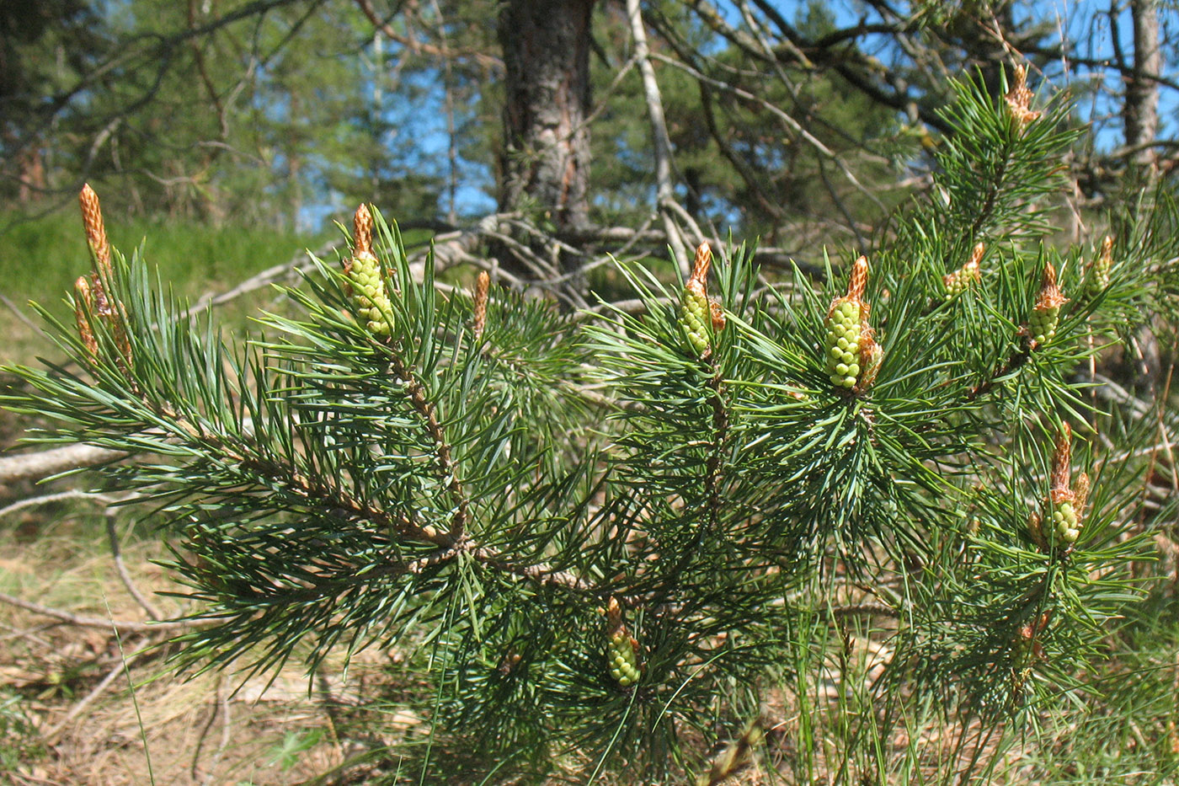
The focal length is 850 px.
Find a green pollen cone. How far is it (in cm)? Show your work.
Position in the image: (843, 344)
Opposite edges: (842, 386), (845, 300)
Size in pixels = √((845 − 842)² + (386 − 300)²) = 86 px
True size ≈ 2.8 cm
Depth = focal length × true size / size in pixels = 850 × 2.8 / 86 = 27.7 cm
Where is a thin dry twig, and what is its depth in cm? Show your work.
Position in the image: (124, 570)
Opposite edges: (104, 512), (155, 621)
Size in pixels = √((155 − 104)² + (621 − 512)²) = 120 px
True size ≈ 9.1 cm
Depth = focal length × true size / size in pixels = 850 × 9.1 / 120 = 64.5 cm
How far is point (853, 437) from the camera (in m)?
0.287
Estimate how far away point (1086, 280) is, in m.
0.365
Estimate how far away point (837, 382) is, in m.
0.281
